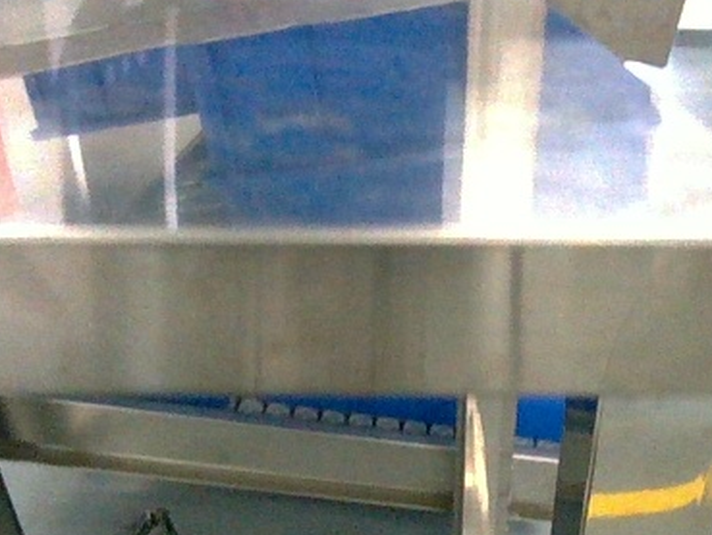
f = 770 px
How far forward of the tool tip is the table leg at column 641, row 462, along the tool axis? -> About 8.7 centimetres.
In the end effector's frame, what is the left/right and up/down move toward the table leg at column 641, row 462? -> 5.1 centimetres to the right, 5.6 centimetres down.
